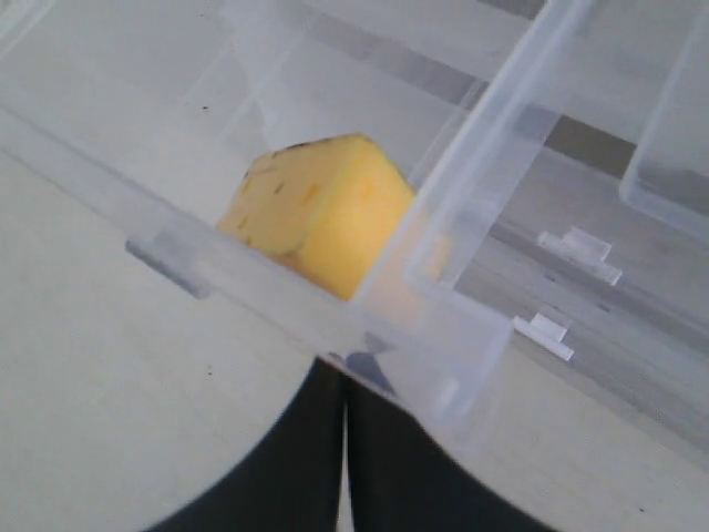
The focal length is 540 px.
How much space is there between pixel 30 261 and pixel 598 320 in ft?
1.129

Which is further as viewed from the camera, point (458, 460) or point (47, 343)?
point (47, 343)

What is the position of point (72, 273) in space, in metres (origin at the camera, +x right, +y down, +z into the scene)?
(-0.179, 0.020, 0.354)

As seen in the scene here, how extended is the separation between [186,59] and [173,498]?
12.73 inches

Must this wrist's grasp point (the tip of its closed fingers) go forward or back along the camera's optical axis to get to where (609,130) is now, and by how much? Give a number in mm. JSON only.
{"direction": "forward", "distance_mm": 35}

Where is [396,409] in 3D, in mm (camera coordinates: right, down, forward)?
(7, 28, 92)

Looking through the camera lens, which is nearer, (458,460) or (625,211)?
(625,211)

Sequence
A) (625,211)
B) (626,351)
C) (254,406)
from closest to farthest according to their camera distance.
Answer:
(625,211), (626,351), (254,406)

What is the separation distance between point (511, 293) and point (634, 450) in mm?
89

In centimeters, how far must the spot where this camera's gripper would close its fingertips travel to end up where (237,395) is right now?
19.3

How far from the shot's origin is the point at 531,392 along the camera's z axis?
0.890 feet

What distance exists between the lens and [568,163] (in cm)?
17.5

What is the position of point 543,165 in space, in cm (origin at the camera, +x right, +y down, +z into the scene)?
(6.4, -2.5, 18.3)

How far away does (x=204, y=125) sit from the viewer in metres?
0.400

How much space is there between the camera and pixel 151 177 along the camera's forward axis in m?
0.383

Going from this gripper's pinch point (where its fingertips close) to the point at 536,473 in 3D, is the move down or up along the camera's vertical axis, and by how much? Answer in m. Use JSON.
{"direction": "down", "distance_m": 0.075}

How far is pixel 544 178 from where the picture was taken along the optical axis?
0.187m

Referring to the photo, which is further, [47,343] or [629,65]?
[47,343]

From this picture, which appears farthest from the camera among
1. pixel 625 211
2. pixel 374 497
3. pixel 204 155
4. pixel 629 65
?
pixel 204 155

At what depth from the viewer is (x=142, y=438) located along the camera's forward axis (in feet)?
0.962

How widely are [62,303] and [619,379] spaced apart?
0.318 meters

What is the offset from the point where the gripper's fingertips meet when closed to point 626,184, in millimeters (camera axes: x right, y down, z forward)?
(82, -49, 42)

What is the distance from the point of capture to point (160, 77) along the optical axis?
1.428ft

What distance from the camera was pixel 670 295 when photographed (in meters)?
0.191

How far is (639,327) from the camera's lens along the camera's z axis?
0.215 m

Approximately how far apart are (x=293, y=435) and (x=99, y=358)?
0.912 ft

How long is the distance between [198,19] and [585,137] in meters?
0.393
